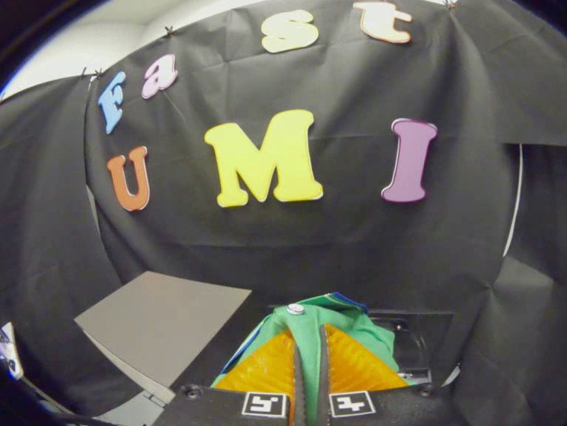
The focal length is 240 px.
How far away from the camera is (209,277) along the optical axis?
0.928 meters

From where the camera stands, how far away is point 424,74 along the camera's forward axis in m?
0.489

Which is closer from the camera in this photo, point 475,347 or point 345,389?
point 345,389

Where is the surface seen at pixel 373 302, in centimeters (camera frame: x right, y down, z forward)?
(32.2, 37.0, 76.3)

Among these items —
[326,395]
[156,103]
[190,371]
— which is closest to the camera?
[326,395]

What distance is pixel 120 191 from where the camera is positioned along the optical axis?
0.911 m

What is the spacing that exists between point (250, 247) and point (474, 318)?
0.869 meters

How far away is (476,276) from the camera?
55.2cm

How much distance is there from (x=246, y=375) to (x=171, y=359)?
1.089 ft

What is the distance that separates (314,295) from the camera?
0.822 m

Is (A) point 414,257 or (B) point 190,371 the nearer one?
(B) point 190,371

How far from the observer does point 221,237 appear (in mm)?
847

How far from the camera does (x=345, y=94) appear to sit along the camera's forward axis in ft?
1.919

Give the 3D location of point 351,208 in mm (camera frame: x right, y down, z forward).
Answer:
(202, -16, 694)

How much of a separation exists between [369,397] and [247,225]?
0.765m

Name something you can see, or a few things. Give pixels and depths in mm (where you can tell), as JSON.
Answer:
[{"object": "small silver-white round button", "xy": [296, 309]}, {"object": "flat grey raised lid panel", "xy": [163, 323], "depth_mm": 389}, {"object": "green cloth", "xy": [352, 326]}, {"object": "booth wall", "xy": [307, 245], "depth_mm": 768}]

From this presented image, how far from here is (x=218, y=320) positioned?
0.406 m

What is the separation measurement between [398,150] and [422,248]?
359 mm
